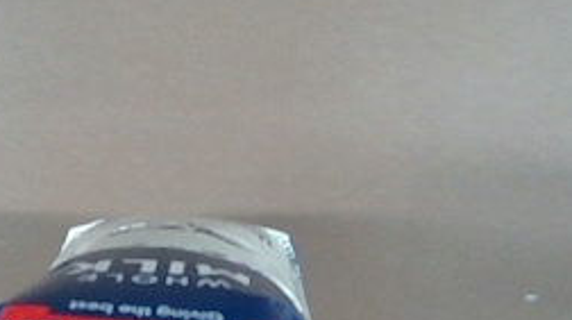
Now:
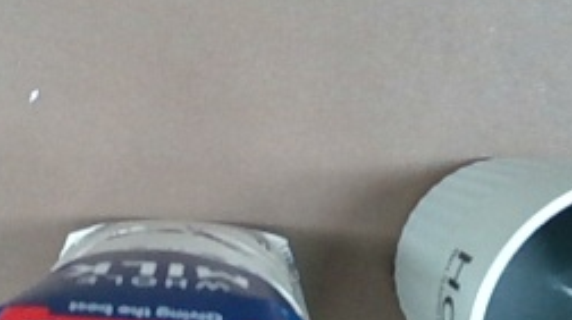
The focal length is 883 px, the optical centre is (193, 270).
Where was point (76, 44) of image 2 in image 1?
[563, 259]
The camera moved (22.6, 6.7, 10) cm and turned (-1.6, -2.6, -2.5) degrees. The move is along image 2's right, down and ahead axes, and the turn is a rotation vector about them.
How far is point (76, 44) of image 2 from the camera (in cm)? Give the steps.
Match in image 1: (563, 259)
Lens distortion: small
With the camera's turn undone = (563, 259) rotated by (1.6, 2.6, 2.5) degrees = (612, 251)
Shift in x = 612 − 76 = 536 px
Pixels from centre = 612 − 193 = 419 px
Depth = (focal length × move right − pixels from centre × move ahead) ÷ shift = (883 × 22.6 − 419 × 10) ÷ 536 = (19955.8 − 4190) ÷ 536 = 15765.8 ÷ 536 = 29.4 cm
